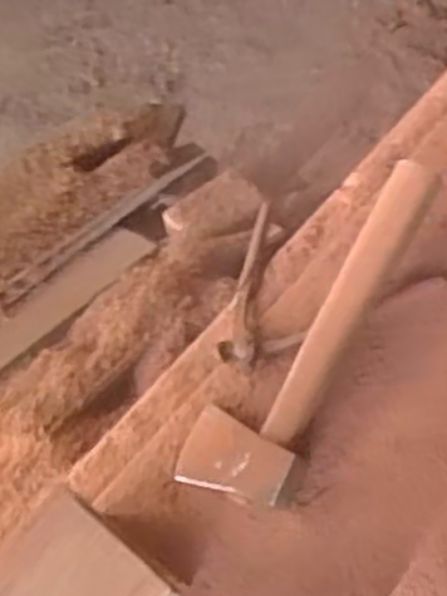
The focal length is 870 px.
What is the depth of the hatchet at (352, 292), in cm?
79.1
